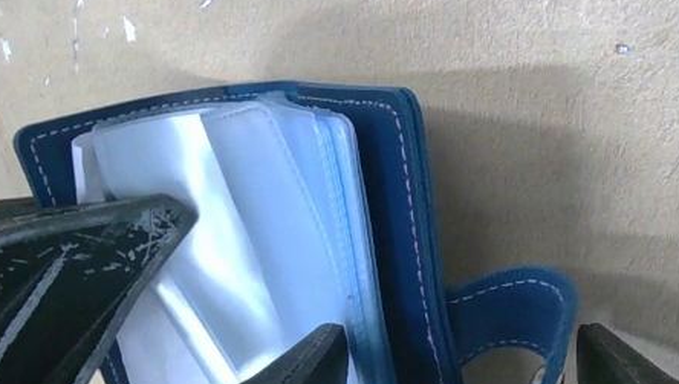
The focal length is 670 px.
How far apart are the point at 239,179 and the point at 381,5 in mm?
56

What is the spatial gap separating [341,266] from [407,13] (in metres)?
0.061

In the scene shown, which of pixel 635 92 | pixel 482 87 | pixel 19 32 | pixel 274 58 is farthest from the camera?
pixel 19 32

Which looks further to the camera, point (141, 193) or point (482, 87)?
point (141, 193)

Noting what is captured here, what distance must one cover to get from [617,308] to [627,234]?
0.061ft

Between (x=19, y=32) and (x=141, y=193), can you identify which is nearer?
(x=141, y=193)

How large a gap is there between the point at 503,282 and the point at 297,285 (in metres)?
0.052

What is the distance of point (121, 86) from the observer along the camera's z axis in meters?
0.235

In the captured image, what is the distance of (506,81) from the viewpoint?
14.7 centimetres

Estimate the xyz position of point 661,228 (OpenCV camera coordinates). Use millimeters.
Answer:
(68, 7, 133)

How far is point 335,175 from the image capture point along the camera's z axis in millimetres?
141

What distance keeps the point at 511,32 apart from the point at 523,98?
14 mm

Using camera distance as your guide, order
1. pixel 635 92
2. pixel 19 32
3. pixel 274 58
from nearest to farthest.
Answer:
pixel 635 92
pixel 274 58
pixel 19 32

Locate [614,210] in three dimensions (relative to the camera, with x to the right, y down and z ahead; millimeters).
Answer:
(60, 4, 139)

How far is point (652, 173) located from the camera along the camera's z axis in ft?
0.430

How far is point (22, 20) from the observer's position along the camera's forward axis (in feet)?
0.846

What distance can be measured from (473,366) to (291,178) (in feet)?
0.232

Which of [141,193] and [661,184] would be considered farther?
[141,193]

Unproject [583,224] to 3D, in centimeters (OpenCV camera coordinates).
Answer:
(5.5, 0.7, 14.4)

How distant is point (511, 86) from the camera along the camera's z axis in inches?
5.78

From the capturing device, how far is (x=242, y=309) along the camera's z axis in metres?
0.195

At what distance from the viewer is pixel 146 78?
226mm

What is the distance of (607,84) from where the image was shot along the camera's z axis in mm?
133
